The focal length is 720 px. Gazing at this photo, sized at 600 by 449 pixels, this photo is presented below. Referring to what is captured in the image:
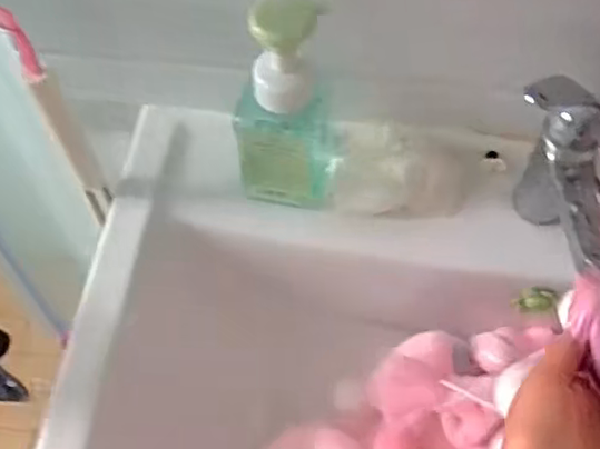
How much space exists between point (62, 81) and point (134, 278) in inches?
7.25

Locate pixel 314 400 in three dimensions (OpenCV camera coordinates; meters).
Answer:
(0.013, 0.154, 0.623)

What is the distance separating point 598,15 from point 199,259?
0.379m

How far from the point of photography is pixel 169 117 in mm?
666

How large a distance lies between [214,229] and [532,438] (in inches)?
14.24

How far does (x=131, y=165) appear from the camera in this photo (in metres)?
0.645

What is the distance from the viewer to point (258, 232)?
0.613 metres

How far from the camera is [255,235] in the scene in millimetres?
613

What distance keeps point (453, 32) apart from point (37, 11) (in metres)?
0.336

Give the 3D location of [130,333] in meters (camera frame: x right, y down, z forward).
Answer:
(-0.130, 0.085, 0.562)

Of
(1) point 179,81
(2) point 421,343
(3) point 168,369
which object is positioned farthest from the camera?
(1) point 179,81

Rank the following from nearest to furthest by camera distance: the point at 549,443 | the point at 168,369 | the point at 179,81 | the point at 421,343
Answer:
the point at 549,443 → the point at 421,343 → the point at 168,369 → the point at 179,81

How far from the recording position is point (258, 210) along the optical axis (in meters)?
0.610

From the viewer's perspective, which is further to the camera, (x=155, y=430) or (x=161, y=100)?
(x=161, y=100)

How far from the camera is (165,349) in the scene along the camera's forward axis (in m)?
0.577

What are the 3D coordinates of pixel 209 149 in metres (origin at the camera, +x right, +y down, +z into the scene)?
(-0.078, -0.065, 0.641)

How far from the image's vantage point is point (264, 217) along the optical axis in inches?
24.07

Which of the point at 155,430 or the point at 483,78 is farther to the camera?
the point at 483,78

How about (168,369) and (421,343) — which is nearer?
(421,343)

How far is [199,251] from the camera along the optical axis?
605 millimetres

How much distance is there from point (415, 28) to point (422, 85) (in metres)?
0.048

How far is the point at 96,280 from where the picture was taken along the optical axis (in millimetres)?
573

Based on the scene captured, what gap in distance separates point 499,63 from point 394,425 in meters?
0.318
